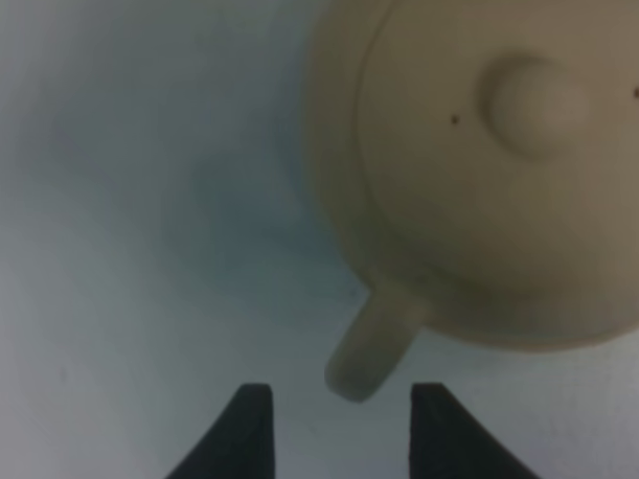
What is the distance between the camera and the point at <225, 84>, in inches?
About 7.3 in.
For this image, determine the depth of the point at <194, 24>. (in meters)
About 0.184 m.
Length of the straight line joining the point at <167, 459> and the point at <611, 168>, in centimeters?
About 16.4 cm.
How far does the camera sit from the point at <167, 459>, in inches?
About 8.5 in.
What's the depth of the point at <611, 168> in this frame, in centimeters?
About 16.1 cm.
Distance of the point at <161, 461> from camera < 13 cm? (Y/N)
N.
